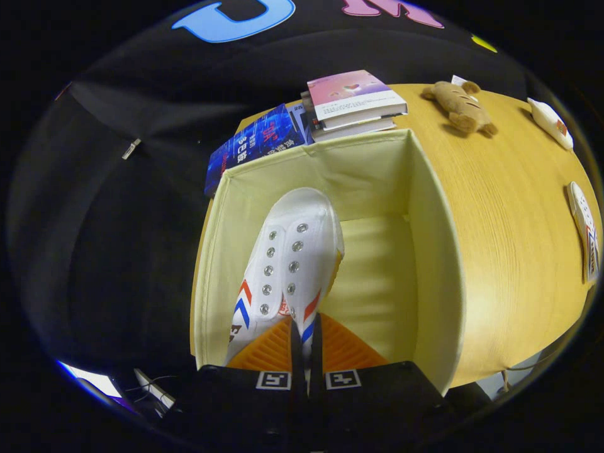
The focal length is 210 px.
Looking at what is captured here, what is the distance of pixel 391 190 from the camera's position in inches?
8.82

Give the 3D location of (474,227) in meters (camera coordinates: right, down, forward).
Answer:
(0.252, -0.002, 0.226)

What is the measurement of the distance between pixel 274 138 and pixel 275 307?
359 mm

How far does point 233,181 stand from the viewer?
0.21 m

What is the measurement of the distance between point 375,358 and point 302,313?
59 mm

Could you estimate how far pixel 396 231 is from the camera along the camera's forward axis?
276mm

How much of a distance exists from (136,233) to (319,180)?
730 millimetres

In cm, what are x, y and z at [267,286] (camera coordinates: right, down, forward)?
(-2.6, 5.1, 14.5)

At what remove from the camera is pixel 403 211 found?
27.2 cm

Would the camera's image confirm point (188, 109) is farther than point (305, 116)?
Yes

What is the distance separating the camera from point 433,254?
15.0 cm

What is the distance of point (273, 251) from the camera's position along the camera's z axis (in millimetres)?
159

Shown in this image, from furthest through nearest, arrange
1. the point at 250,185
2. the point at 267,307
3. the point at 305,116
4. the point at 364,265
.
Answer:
the point at 305,116
the point at 364,265
the point at 250,185
the point at 267,307

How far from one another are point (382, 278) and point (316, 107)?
0.35m

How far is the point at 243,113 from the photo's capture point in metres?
0.65

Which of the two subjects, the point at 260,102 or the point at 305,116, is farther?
the point at 260,102

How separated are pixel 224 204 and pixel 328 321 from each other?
0.518 ft

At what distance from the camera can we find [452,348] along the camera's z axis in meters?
0.08

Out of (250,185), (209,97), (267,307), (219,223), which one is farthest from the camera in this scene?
(209,97)

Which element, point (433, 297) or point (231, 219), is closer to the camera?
point (433, 297)

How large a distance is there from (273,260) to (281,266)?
0.033 feet

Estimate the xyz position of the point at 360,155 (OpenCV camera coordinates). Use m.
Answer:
(0.054, -0.076, 0.178)

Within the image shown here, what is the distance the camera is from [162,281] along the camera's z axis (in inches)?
24.95
